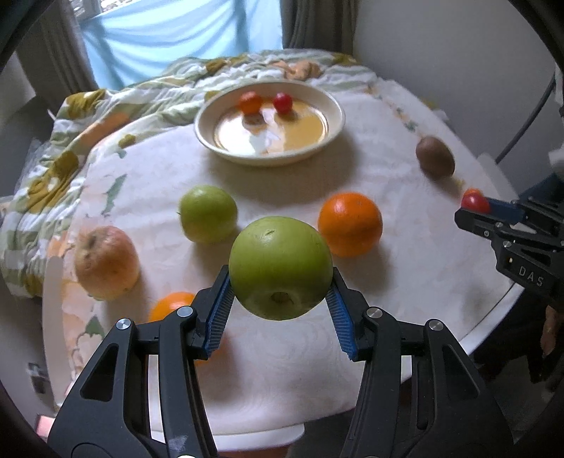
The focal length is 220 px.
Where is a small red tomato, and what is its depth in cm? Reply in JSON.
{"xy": [282, 102], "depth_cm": 28.5}
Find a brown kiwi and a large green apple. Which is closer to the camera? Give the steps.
Brown kiwi: at (435, 158), depth: about 21.9 cm
Large green apple: at (281, 263), depth: about 8.7 cm
Depths: 8.7 < 21.9
Closer: large green apple
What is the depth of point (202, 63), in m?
0.878
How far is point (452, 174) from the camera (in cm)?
22.4
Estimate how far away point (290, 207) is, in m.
0.219
